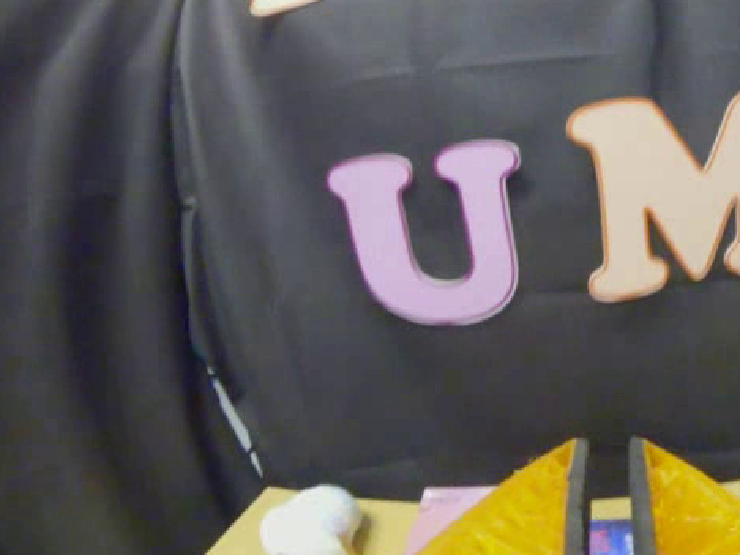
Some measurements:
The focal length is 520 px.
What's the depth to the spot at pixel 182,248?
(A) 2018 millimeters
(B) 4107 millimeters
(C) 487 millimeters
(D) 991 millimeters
(D)
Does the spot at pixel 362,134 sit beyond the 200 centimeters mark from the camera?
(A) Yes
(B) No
(B)
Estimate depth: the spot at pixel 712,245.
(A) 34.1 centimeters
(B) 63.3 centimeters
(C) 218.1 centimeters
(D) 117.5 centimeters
(B)
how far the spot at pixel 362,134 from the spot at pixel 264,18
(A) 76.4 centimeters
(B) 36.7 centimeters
(B)
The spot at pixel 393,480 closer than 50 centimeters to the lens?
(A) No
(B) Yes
(A)
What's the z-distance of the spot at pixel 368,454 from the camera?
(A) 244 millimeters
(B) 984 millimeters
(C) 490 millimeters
(B)
